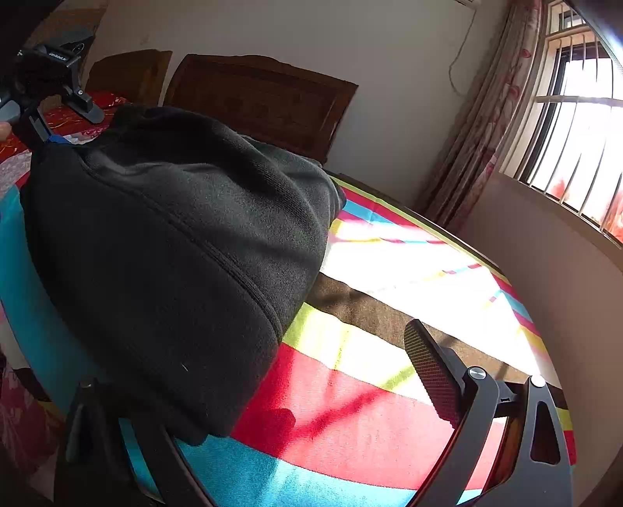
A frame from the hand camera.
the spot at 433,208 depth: 1.26 m.
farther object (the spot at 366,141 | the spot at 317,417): The spot at 366,141.
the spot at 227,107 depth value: 1.46 m.
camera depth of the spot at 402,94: 1.30 m.
